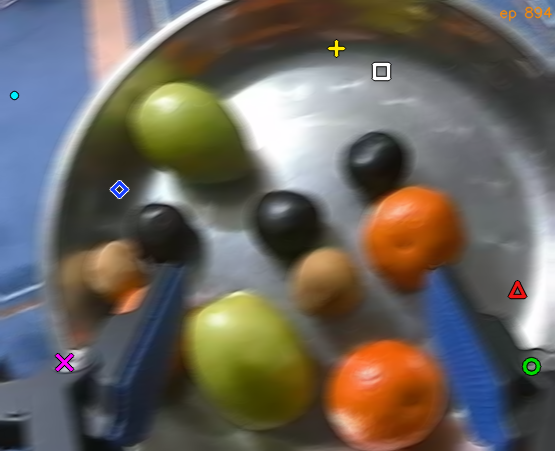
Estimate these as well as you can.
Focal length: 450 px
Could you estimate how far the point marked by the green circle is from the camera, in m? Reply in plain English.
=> It's 0.073 metres away.
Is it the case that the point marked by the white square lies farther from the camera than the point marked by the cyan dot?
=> nope
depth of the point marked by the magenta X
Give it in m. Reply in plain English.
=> 0.079 metres or so.
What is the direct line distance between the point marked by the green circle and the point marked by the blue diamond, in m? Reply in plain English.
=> That's roughly 0.180 metres.
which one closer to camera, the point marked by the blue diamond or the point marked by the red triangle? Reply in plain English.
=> The point marked by the red triangle, it seems.
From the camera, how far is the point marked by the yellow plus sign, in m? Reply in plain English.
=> Roughly 0.204 metres from the viewpoint.
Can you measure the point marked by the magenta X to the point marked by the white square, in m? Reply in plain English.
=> That's roughly 0.182 metres.
